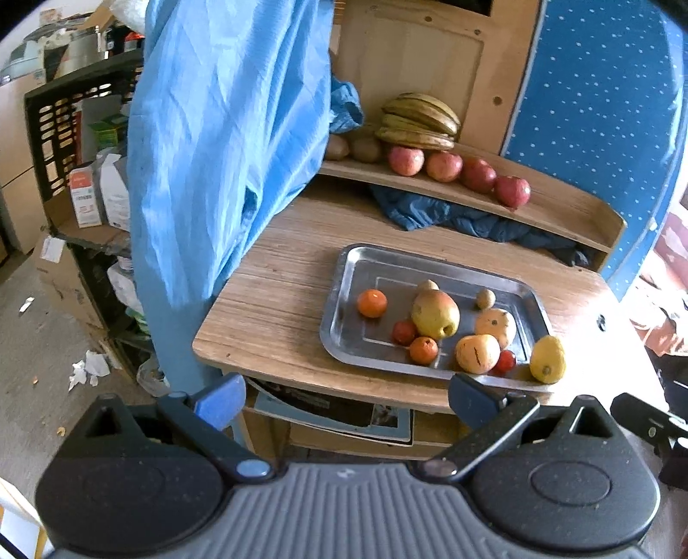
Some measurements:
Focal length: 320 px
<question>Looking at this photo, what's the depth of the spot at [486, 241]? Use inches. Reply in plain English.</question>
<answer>In this image, the depth of the spot at [486, 241] is roughly 21.6 inches.</answer>
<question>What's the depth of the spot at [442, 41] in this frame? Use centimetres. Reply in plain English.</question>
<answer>Looking through the camera, the spot at [442, 41] is about 42.1 centimetres away.</answer>
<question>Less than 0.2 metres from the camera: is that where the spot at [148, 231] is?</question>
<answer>Nope.</answer>
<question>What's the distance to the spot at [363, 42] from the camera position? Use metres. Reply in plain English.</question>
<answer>From where the picture was taken, the spot at [363, 42] is about 0.448 metres away.</answer>
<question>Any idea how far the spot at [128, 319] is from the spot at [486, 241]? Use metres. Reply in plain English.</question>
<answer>As the crow flies, the spot at [128, 319] to the spot at [486, 241] is 0.901 metres.</answer>
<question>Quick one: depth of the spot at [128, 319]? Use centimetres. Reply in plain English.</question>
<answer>Relative to the camera, the spot at [128, 319] sits at a depth of 73.0 centimetres.</answer>
